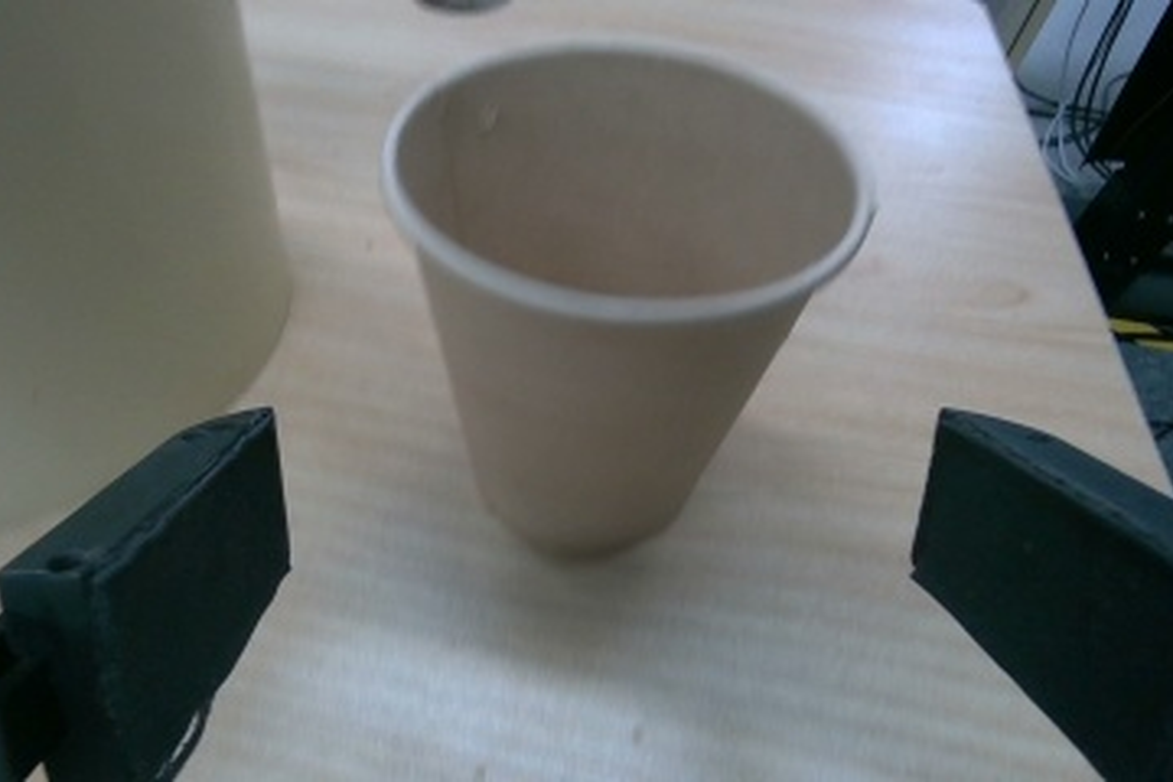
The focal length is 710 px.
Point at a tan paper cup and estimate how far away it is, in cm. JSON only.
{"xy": [630, 200], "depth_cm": 15.3}
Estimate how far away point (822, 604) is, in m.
0.150
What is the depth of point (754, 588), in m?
0.152
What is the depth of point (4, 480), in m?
0.147
